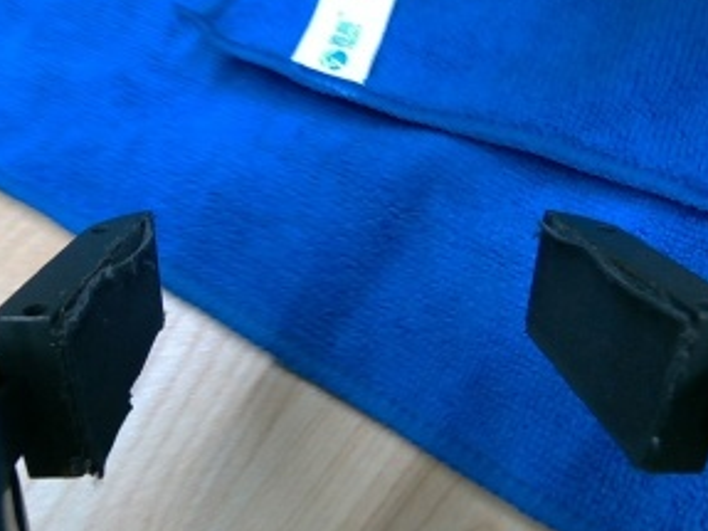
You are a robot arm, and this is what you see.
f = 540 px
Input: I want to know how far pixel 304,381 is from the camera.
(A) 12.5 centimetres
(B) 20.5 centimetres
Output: (A)
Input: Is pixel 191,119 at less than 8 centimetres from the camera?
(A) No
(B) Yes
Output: (A)
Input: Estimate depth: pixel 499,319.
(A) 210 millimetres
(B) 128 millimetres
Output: (B)
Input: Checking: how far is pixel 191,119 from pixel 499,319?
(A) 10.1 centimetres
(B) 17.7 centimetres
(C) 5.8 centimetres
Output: (A)
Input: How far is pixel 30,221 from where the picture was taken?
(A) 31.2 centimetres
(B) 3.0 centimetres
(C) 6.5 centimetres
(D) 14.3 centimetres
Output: (D)
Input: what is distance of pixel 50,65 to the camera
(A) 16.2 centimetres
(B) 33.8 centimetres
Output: (A)
